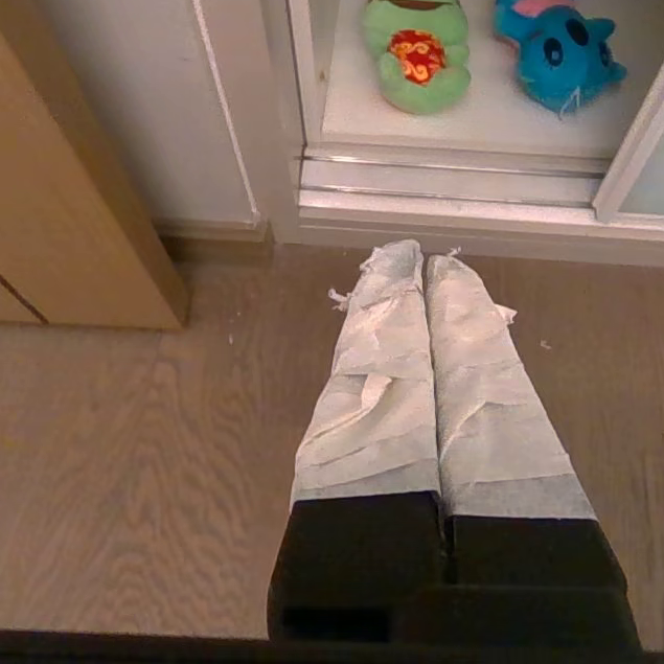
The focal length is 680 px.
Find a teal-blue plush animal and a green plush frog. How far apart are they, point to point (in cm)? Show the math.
Teal-blue plush animal: pixel (567, 69), depth ≈ 73.6 cm
Green plush frog: pixel (414, 22), depth ≈ 76.8 cm
Difference in the image plane ≈ 17.5 cm
Depth difference = 76.8 - 73.6 = 3.2 cm
Distance = sqrt(difference in the image plane^2 + depth difference^2) = sqrt(17.5^2 + 3.2^2) = 17.8 cm
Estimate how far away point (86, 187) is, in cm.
49.8
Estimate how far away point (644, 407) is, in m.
0.725
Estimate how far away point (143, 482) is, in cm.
69.7
